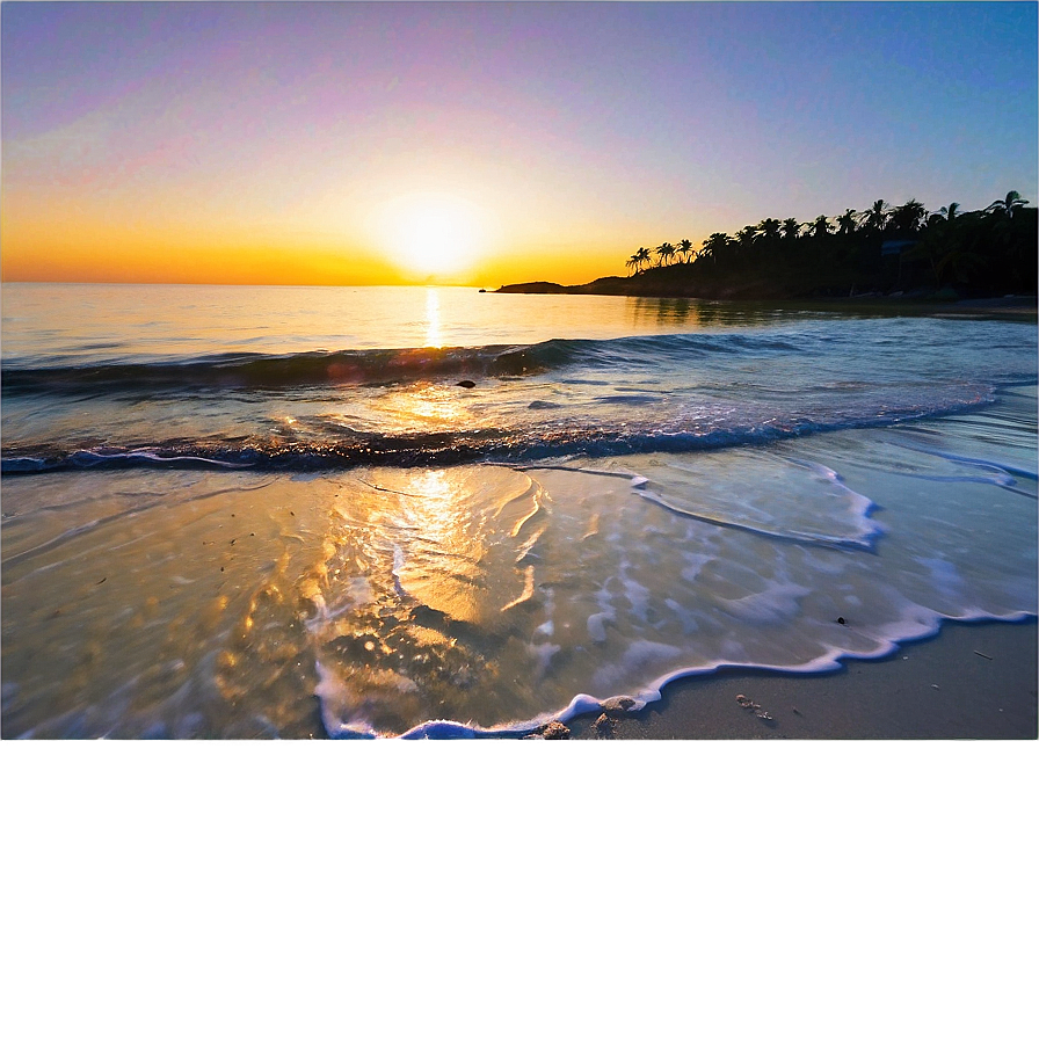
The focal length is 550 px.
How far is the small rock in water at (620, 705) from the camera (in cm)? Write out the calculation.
Edges: (601, 705), (636, 703)
Physical span ~ 12.3 cm
Span in pixels = sqrt((636 - 601)**2 + (705 - 703)**2) = 35 px
Distance from the camera = focal length * physical span / span in pixels = 550 * 12.3 / 35 = 193.3 cm
